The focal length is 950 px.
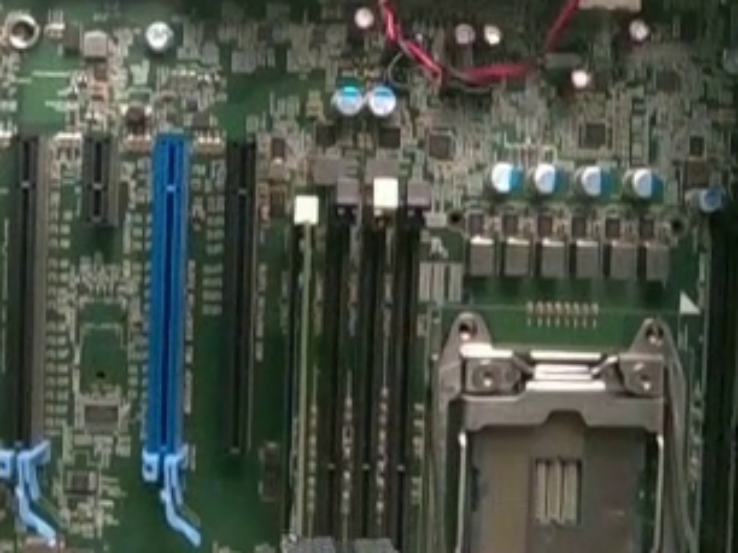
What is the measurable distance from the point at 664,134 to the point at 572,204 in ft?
0.114

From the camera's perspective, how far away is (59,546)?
279mm

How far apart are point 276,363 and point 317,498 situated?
0.041m

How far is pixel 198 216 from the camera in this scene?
0.276m

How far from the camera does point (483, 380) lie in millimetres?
283

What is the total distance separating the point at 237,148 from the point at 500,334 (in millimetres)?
95

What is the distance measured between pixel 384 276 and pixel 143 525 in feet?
0.336

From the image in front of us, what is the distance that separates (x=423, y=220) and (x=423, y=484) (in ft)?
0.259

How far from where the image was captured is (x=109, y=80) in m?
0.271

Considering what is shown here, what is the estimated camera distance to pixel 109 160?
26.5cm

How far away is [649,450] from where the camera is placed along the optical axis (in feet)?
0.962

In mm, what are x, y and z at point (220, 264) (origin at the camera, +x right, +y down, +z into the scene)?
(-44, -4, 278)

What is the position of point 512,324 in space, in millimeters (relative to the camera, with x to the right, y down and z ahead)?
(42, 14, 288)

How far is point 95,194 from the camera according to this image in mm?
265

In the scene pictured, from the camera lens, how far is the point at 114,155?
266mm

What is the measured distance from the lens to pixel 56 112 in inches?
10.61

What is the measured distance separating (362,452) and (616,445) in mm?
75

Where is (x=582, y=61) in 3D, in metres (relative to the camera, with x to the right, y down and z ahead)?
(0.063, -0.064, 0.284)
